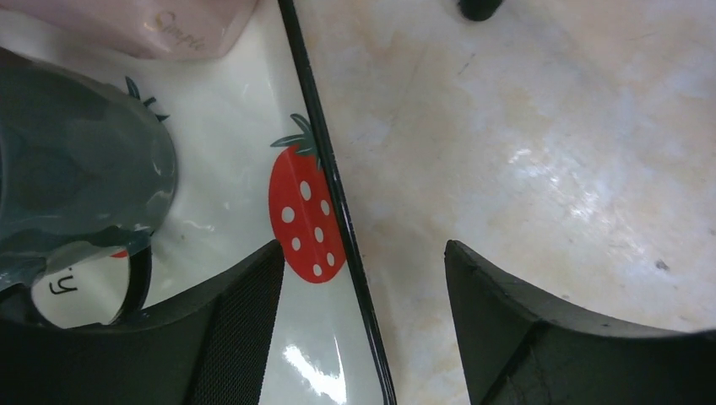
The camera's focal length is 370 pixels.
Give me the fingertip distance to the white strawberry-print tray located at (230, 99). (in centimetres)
Approx. 10.1 centimeters.
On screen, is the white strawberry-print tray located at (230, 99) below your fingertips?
No.
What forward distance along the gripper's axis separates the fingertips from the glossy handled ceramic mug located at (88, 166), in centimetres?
Approx. 1.4 centimeters.
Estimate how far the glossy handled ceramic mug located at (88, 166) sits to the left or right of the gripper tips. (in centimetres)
Left: 10.1 centimeters.
